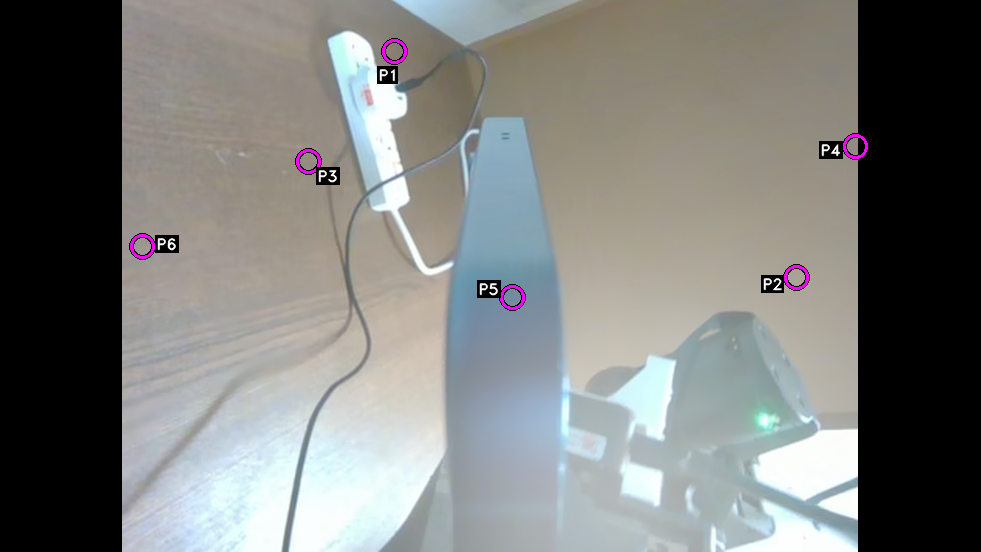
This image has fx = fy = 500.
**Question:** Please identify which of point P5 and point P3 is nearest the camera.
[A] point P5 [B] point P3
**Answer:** A

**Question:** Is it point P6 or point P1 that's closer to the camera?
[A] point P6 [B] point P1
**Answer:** A

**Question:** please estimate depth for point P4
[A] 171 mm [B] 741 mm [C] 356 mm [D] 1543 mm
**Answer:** B

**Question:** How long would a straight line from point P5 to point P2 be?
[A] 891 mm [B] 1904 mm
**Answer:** A

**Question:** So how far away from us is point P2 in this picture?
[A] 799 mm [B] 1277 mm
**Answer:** A

